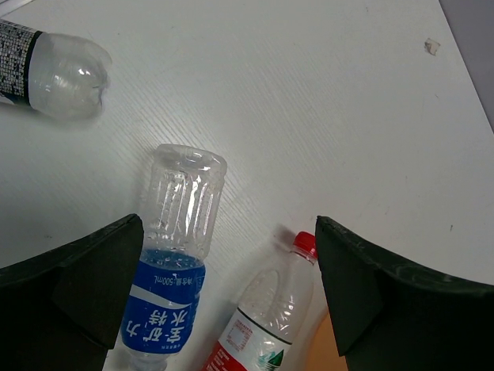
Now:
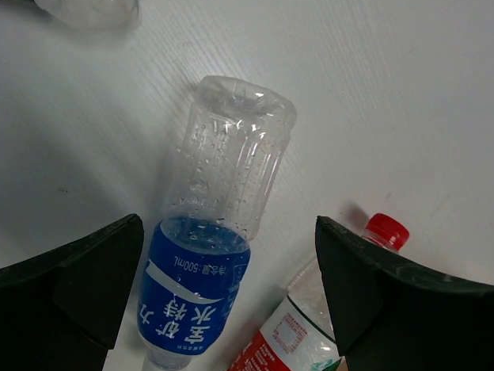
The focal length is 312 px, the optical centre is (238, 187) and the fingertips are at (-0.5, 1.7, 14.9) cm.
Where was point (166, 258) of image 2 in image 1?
[147, 280]
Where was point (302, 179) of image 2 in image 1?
[238, 211]
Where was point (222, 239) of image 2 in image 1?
[186, 258]
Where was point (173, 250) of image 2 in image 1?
[152, 271]
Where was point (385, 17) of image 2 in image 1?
[284, 88]
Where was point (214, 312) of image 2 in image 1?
[186, 315]
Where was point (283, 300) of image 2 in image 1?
[234, 312]
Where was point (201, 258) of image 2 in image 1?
[174, 274]
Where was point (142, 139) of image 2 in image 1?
[110, 192]
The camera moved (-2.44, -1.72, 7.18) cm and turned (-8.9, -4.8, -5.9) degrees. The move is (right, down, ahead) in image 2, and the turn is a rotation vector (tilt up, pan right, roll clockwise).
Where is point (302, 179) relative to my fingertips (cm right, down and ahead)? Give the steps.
In image 1: (238, 211)
Lens distortion: small
With the camera's turn undone = (238, 211) rotated by (8.9, 4.8, 5.9) degrees = (264, 164)
Parallax in x = 264 - 302 = -38 px
Pixels from centre = 264 - 238 = 26 px
Depth = (focal length * move right - pixels from centre * move ahead) / parallax = (312 * (-2.44) - 26 * 7.18) / (-38) = (-761.28 - 186.68) / (-38) = -947.96 / (-38) = 24.9 cm
Right of the camera = (x - centre x) * depth / focal length = (302 - 238) * 24.9 / 312 = 5.1 cm
Down from the camera = (y - centre y) * depth / focal length = (179 - 187) * 24.9 / 312 = -0.6 cm
From the fingertips = (right, down, depth) - fingertips = (5.1, -0.6, 24.9) - (-0.5, 1.7, 14.9) = (5.6, -2.3, 10.0) cm
Between the fingers? no
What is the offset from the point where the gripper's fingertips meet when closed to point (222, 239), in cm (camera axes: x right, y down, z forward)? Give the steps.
In image 1: (186, 258)
Lens distortion: small
With the camera's turn undone = (186, 258) rotated by (8.9, 4.8, 5.9) degrees = (209, 204)
Parallax in y = 204 - 239 = -35 px
Pixels from centre = 204 - 187 = 17 px
Depth = (focal length * move down - pixels from centre * move ahead) / parallax = (312 * (-1.72) - 17 * 7.18) / (-35) = (-536.64 - 122.06) / (-35) = -658.7 / (-35) = 18.8 cm
Right of the camera = (x - centre x) * depth / focal length = (222 - 238) * 18.8 / 312 = -1.0 cm
Down from the camera = (y - centre y) * depth / focal length = (239 - 187) * 18.8 / 312 = 3.1 cm
From the fingertips = (right, down, depth) - fingertips = (-1.0, 3.1, 18.8) - (-0.5, 1.7, 14.9) = (-0.5, 1.4, 3.9) cm
Between the fingers? no
